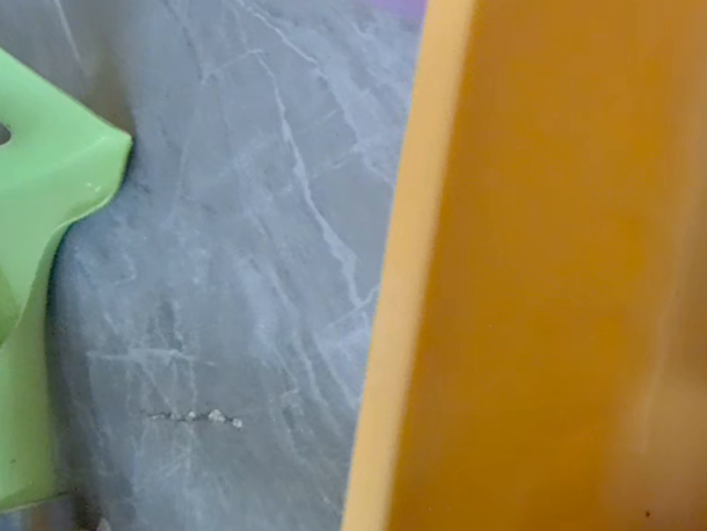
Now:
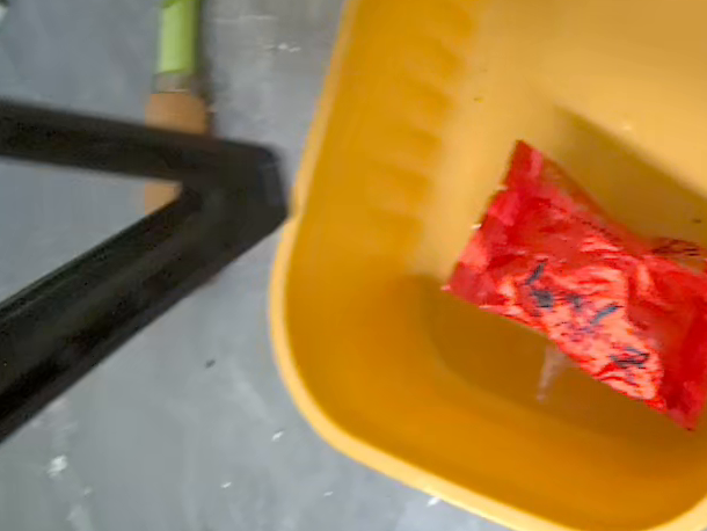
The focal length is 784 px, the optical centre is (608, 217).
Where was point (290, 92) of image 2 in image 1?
[240, 511]
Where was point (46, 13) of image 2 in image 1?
out of view
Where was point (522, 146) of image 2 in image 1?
out of view
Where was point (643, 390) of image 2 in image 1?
out of view
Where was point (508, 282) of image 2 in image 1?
out of view
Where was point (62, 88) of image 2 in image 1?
out of view
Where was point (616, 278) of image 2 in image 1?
out of view
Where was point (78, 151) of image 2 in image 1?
moved
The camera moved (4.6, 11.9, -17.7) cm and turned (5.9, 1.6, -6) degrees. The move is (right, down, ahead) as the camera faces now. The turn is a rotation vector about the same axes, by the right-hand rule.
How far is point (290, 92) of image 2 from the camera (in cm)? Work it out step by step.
In image 1: (240, 511)
Lens distortion: small, but non-square pixels can throw off triangulation
Depth ~ 33.8 cm
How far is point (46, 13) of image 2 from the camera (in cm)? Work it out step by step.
In image 1: out of view, so can't triangulate
Depth ~ 38.4 cm
